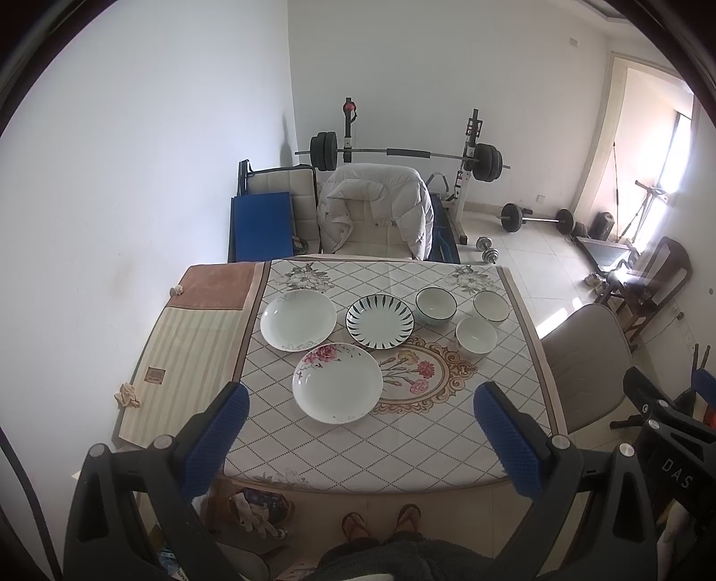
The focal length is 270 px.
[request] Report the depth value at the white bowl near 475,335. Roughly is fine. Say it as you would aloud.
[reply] seventy-one centimetres
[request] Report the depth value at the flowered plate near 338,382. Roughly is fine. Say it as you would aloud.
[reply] sixty-four centimetres
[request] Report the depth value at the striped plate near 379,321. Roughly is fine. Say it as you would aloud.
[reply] seventy-six centimetres
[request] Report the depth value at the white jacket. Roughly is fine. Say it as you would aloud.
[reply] one hundred thirty-four centimetres
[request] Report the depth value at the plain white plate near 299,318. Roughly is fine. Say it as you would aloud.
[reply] seventy-seven centimetres
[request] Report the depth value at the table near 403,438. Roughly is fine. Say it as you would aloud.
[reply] fifty-four centimetres
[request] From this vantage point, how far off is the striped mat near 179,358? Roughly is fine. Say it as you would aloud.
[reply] sixty-seven centimetres
